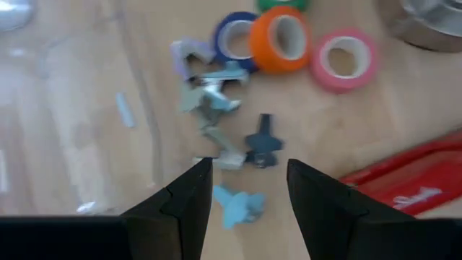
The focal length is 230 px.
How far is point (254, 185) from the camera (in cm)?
25.2
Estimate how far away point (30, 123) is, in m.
0.291
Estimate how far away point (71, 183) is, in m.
0.278
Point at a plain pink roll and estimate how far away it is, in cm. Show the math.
Pixel: (350, 40)
Endpoints: (312, 72), (376, 49)
Span in pixels = √((376 - 312)² + (72 - 49)²) = 68 px
Real span ≈ 6.5 cm
Distance from the camera = focal length × real span / span in pixels = 230 × 6.5 / 68 = 22.0 cm
